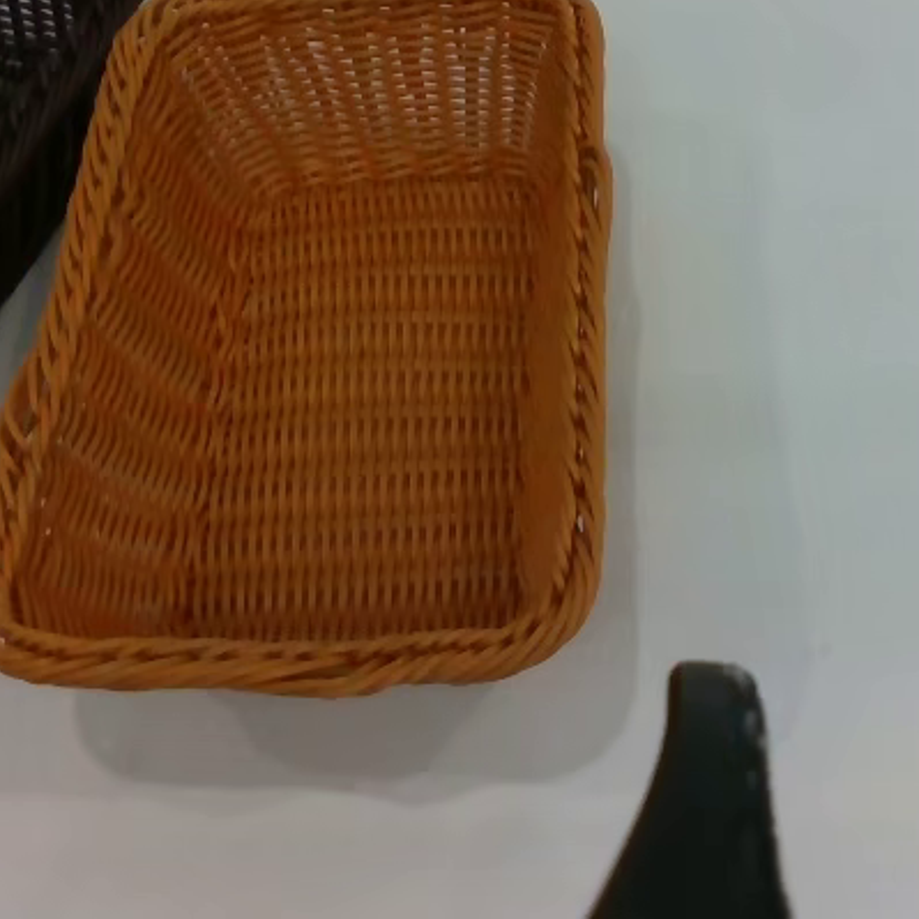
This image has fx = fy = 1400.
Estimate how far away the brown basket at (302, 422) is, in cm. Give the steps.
True size ≈ 20.0 cm
Edges: (48, 305), (603, 326)
Apparent size = sqrt((603 - 48)^2 + (326 - 305)^2) = 555 px
Depth = focal length * true size / apparent size = 1400 * 20.0 / 555 = 50.5 cm
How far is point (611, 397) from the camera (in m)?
0.566
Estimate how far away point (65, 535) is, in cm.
47.6
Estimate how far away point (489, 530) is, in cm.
52.5
